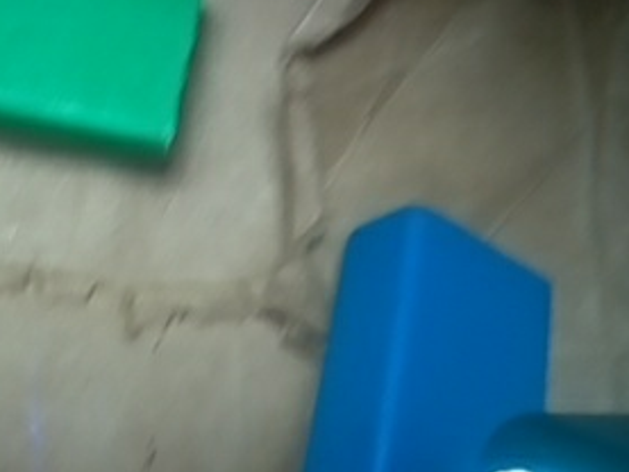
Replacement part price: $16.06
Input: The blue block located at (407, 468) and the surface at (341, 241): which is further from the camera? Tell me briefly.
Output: It's the surface at (341, 241).
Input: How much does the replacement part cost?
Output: $16.06
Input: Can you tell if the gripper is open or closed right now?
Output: No, can't tell from this view
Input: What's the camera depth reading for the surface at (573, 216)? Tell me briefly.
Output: Roughly 14 centimeters from the viewpoint.
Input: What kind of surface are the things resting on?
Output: They are on a dull beige-grey surface with creases and wrinkles.
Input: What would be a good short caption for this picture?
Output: Green and blue blocks on a creased surface
